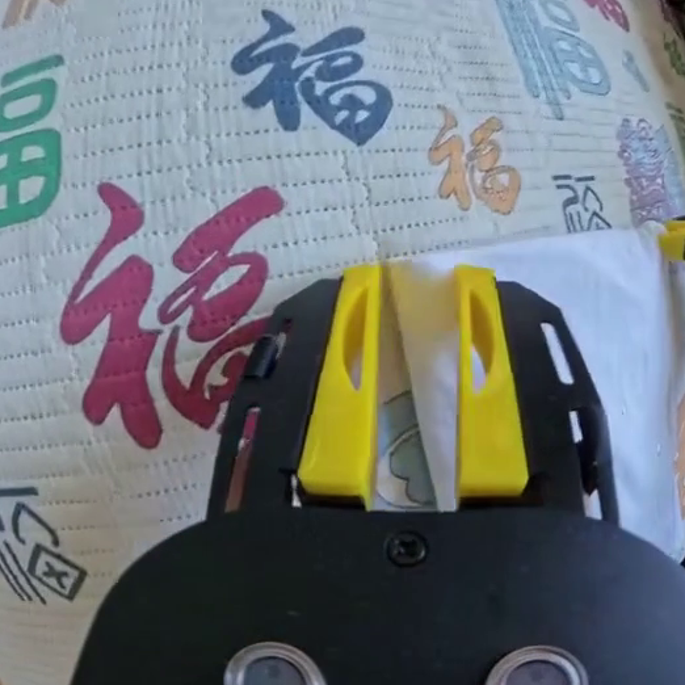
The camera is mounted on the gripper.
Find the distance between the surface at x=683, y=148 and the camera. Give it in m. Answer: 0.27m.
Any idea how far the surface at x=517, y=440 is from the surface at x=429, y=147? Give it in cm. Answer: 15cm.
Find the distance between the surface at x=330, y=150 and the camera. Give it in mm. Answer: 150mm.
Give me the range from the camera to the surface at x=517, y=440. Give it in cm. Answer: 7cm.
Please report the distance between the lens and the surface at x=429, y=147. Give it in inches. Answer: 6in.
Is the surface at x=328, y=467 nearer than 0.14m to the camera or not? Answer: Yes.
